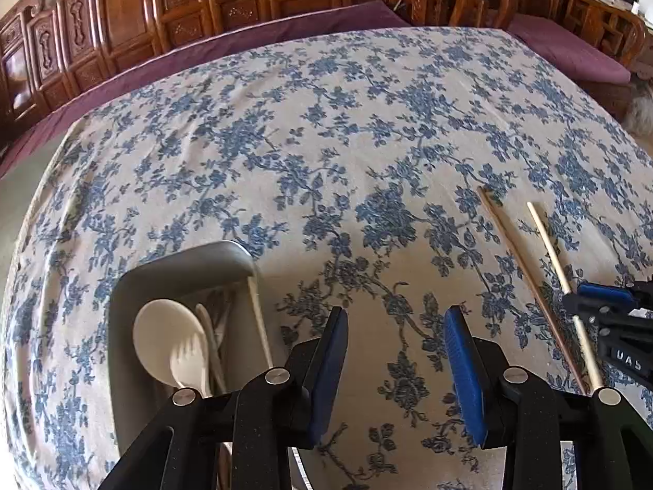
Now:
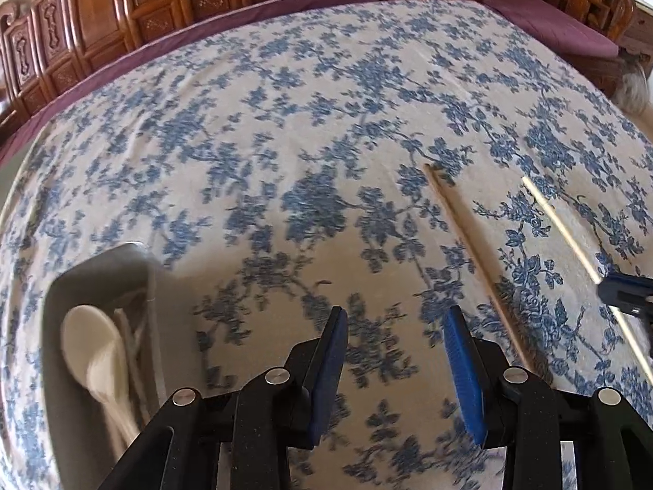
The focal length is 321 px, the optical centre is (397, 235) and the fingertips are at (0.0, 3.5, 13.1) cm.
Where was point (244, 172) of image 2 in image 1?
[315, 184]
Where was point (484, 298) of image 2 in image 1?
[531, 299]
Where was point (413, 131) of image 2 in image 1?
[464, 156]
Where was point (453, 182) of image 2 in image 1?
[501, 202]
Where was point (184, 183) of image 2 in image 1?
[252, 190]
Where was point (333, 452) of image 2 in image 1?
[413, 428]
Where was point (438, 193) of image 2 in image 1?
[490, 211]
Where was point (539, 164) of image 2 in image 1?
[568, 189]
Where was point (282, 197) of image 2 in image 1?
[355, 208]
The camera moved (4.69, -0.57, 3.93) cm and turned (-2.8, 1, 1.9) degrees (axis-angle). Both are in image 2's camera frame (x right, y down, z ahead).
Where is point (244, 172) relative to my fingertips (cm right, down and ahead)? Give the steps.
Same point in image 1: (315, 184)
Lens distortion: too large to triangulate
Depth by eye ≈ 24.8 cm
Right of the camera ≈ -13.1 cm
Down from the camera ≈ -5.4 cm
From the fingertips = (right, down, depth) - fingertips = (-13.1, -5.4, 24.8) - (0.0, 3.5, 13.1) = (-13.1, -8.9, 11.7) cm
If I closed now, would that point be between the fingertips? no
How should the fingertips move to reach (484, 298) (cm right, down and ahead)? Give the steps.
Same point in image 1: (531, 299)
Lens distortion: too large to triangulate
Depth by eye ≈ 20.0 cm
Right of the camera ≈ 5.6 cm
Down from the camera ≈ 4.1 cm
From the fingertips = (right, down, depth) - fingertips = (5.6, 4.1, 20.0) - (0.0, 3.5, 13.1) = (5.6, 0.6, 6.9) cm
If I closed now, would that point be between the fingertips? no
